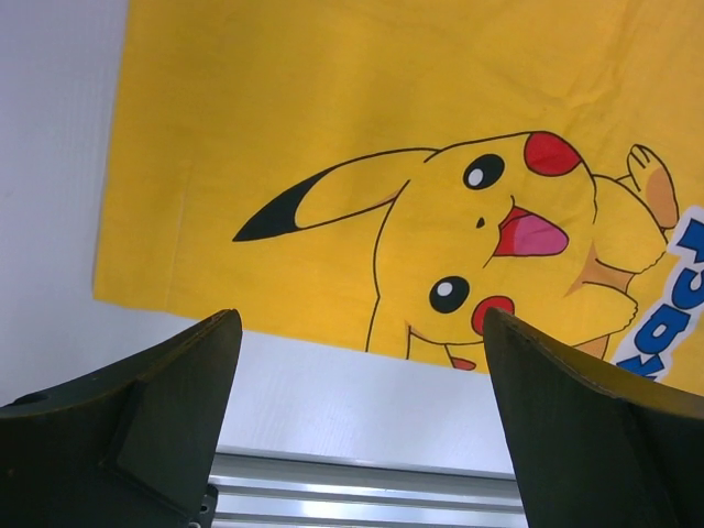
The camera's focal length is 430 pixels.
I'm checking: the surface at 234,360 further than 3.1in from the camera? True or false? True
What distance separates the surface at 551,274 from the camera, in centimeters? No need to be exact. The camera is 31cm from the surface at 551,274.
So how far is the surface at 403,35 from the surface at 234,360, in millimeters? They're about 192mm apart.
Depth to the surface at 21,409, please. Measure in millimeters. Roughly 66mm.
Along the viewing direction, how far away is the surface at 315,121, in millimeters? 242mm.
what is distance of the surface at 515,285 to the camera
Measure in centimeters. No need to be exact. Its depth is about 31cm.
